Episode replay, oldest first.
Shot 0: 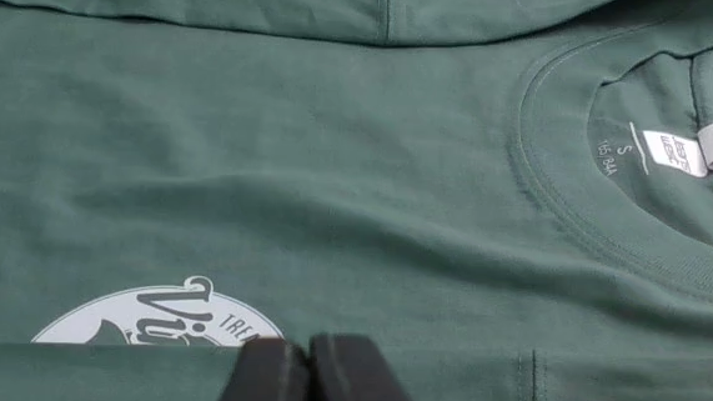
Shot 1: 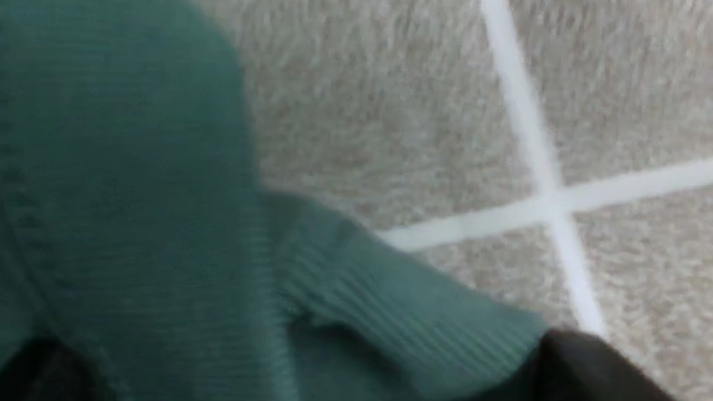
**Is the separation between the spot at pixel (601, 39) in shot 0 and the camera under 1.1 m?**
Yep.

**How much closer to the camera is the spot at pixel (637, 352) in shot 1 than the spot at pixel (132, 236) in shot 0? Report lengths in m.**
0.215 m.

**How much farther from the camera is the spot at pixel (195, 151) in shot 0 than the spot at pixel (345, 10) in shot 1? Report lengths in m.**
0.259 m.

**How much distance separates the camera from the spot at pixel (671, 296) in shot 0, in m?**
Roughly 0.332 m.

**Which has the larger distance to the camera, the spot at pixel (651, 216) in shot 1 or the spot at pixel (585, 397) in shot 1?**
The spot at pixel (651, 216) in shot 1.

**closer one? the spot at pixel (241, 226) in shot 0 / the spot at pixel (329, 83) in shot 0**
The spot at pixel (241, 226) in shot 0.

